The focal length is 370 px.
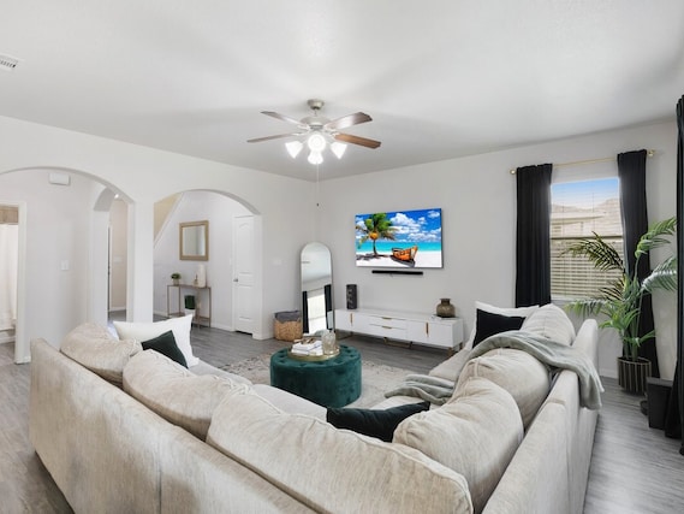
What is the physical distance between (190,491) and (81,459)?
1005mm

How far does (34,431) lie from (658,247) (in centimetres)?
540

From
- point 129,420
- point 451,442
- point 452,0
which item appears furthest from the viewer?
point 452,0

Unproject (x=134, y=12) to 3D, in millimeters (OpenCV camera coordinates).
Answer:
(-1086, -1275, 1953)

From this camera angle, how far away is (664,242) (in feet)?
11.7

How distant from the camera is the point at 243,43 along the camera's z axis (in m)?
2.24

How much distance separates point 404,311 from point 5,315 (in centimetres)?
590

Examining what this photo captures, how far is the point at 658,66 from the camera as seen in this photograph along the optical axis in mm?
2529

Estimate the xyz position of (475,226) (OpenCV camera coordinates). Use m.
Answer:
(1.74, -0.39, 4.83)

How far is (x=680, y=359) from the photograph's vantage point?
2.52 metres

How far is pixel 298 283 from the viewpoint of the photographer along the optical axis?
6331 mm

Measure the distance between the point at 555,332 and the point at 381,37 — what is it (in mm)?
2054

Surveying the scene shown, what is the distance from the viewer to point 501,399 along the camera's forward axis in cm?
125

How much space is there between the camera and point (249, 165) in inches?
206

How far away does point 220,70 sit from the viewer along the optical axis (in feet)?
8.40

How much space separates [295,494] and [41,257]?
17.5 ft

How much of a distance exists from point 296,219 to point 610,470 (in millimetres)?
5008

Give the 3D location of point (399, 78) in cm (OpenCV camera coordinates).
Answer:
(42, -128, 268)

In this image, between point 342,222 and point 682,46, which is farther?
point 342,222

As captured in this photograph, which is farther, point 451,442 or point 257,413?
point 257,413

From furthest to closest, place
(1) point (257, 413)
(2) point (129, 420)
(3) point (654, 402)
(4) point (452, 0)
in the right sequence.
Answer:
(3) point (654, 402) > (4) point (452, 0) > (2) point (129, 420) > (1) point (257, 413)

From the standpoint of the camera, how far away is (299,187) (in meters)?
6.29
